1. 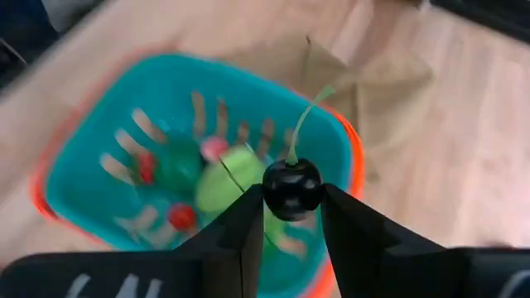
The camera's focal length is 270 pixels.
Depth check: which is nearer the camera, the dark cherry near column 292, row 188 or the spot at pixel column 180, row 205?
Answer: The dark cherry near column 292, row 188 is in front.
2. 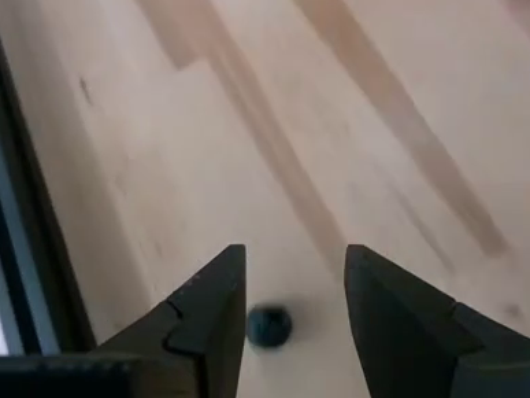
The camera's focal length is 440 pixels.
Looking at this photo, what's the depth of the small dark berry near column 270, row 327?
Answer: Around 13.8 centimetres.
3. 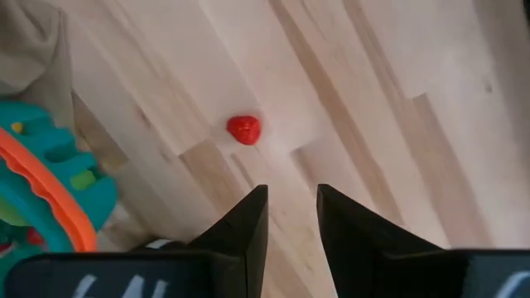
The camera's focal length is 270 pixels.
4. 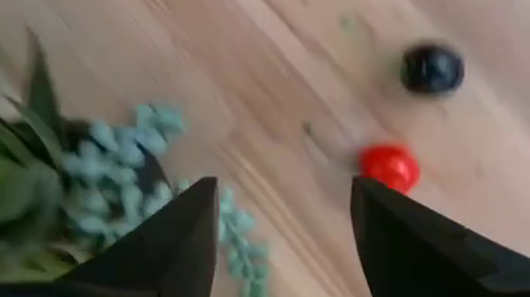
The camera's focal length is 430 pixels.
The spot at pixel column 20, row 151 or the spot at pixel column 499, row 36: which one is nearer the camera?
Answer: Pretty sure it's the spot at pixel column 20, row 151.
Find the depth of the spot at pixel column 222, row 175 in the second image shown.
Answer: Approximately 16.3 centimetres.
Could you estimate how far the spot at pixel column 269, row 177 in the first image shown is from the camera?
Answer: 10.3 centimetres.
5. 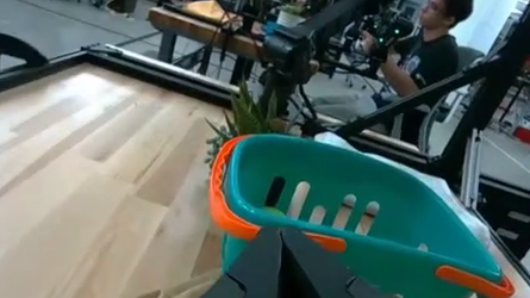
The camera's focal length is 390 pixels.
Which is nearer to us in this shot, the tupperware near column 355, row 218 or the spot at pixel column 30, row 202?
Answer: The spot at pixel column 30, row 202 sits closer.
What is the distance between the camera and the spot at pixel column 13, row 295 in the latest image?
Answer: Looks like 24.0 centimetres.
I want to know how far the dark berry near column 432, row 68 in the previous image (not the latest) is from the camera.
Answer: Its depth is about 16.8 centimetres.
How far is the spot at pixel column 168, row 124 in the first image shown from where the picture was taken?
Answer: Depth: 30.2 centimetres.
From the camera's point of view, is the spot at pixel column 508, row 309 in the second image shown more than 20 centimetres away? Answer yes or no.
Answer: No.
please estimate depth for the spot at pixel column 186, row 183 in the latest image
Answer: Somewhere near 44.4 centimetres.
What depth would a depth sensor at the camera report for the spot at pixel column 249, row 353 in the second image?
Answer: It's 14.7 centimetres away.
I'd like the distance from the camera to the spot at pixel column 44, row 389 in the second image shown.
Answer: 3.5 centimetres from the camera.
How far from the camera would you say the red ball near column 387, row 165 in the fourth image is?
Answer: 18.7 centimetres.
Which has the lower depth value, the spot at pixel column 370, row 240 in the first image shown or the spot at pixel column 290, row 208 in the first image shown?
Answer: The spot at pixel column 370, row 240 in the first image shown, by the look of it.
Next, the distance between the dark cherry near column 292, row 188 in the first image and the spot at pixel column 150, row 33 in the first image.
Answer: Best guess: 36.0 centimetres.
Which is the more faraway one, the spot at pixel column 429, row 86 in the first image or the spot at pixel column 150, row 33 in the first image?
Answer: The spot at pixel column 150, row 33 in the first image, it's more distant.
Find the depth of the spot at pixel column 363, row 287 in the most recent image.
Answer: 6.8 centimetres.
